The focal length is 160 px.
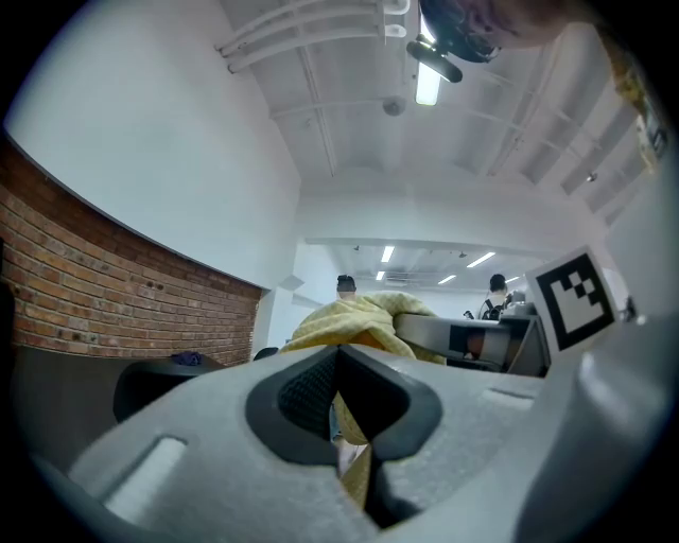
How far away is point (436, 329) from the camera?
11.7 centimetres

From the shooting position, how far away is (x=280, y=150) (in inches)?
60.43

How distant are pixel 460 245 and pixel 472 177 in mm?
1198

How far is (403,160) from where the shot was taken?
1873 millimetres

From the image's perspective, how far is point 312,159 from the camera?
72.63 inches

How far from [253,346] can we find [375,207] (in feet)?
7.189

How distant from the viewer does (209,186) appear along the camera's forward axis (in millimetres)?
830

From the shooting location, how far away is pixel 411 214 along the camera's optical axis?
1803mm

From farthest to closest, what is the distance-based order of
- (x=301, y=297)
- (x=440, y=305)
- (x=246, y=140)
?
(x=440, y=305) → (x=301, y=297) → (x=246, y=140)

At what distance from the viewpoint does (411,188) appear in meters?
1.890

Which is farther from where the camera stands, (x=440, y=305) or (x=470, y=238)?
(x=440, y=305)

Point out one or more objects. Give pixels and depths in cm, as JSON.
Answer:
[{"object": "yellow cloth", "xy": [354, 319], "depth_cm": 12.2}]

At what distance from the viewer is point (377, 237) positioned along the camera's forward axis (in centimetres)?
180.7

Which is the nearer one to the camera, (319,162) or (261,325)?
(261,325)

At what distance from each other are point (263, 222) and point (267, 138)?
2.905 ft

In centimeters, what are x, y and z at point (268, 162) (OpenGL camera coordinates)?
(-70.6, 109.4, -138.9)

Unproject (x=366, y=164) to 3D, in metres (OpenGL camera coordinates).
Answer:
(0.410, 1.503, -2.043)

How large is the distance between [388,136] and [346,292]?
1918mm
